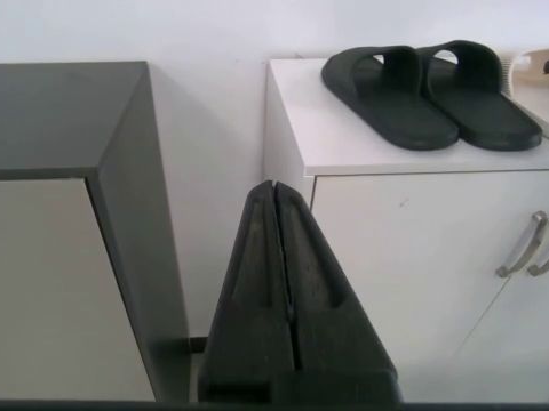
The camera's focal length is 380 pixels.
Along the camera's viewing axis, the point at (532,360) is 0.663 m out.
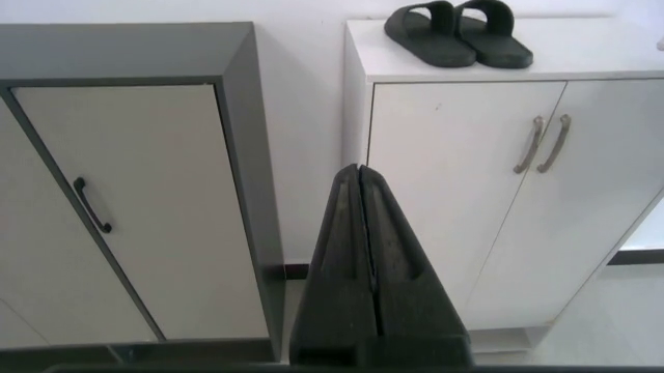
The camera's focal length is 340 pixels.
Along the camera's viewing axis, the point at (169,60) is 0.484 m out.
